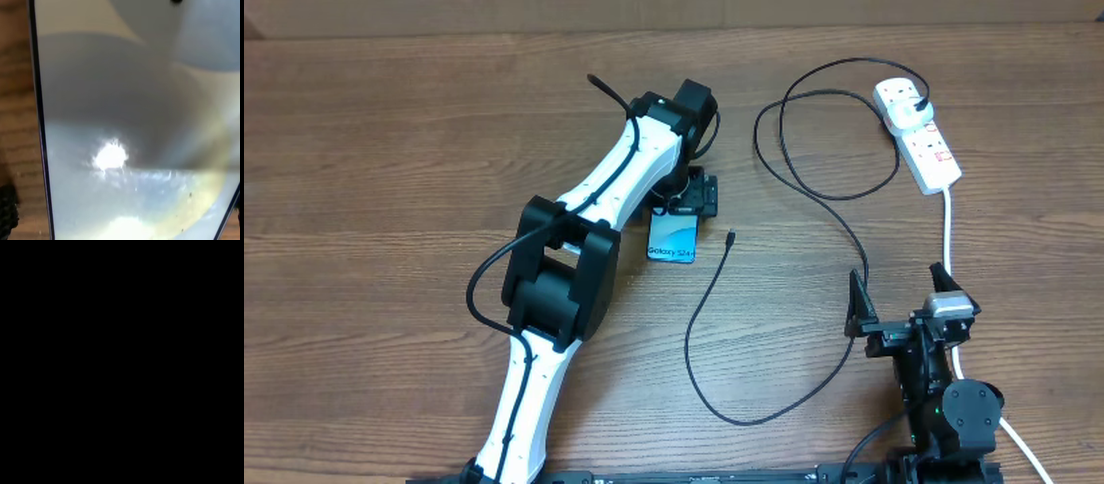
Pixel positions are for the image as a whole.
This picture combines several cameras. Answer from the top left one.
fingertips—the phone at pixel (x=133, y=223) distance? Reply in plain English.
The straight-line distance between the gripper tips and the phone at pixel (x=133, y=223) is 13 mm.
